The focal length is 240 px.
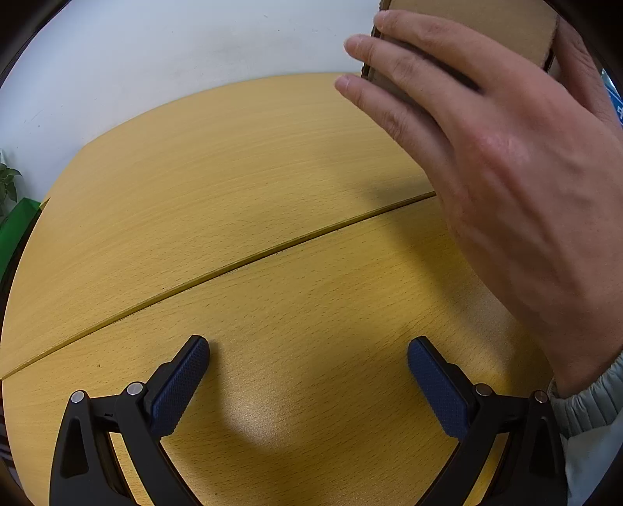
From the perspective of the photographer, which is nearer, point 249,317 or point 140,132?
point 249,317

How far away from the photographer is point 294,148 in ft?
0.774

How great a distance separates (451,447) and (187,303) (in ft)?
0.546

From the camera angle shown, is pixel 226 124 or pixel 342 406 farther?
pixel 226 124

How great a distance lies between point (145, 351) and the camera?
0.107 metres

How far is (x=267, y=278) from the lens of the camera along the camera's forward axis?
138 mm

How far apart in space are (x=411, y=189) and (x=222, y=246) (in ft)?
0.538

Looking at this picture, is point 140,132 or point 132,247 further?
point 140,132

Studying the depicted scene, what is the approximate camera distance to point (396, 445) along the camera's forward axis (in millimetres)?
84

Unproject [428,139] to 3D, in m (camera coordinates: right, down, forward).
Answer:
(0.051, -0.055, 0.082)

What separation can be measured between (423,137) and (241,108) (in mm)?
405

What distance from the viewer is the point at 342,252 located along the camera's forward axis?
0.150 metres

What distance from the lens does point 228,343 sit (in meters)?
0.113

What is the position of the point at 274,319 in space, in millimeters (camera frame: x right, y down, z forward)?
(-17, 27, 122)

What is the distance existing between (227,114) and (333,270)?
1.217 ft

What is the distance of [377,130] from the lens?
0.277 metres

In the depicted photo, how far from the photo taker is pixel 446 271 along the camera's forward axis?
0.140 metres
